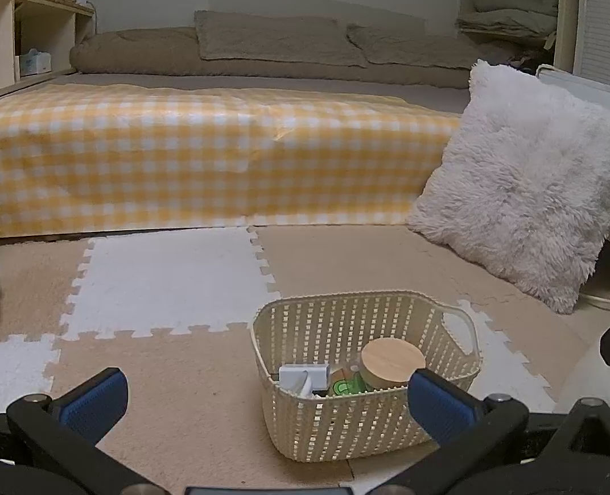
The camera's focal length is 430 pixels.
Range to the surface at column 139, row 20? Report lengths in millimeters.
about 1734 mm
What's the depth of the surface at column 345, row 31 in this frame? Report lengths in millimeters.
about 2020 mm
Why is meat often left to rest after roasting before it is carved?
Resting helps the meat hold on to its juices when it is cut.
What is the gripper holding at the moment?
Nothing, its jaws are empty
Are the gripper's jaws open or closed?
Open
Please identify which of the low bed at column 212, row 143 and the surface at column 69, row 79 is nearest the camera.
the low bed at column 212, row 143
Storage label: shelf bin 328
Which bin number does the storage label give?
328
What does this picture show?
A bedroom scene with a woven-look plastic basket of small items on a foam-tile floor, a fluffy pillow to the right, and a low bed draped with a yellow and white checked cover behind, seen past the gripper's open jaws.
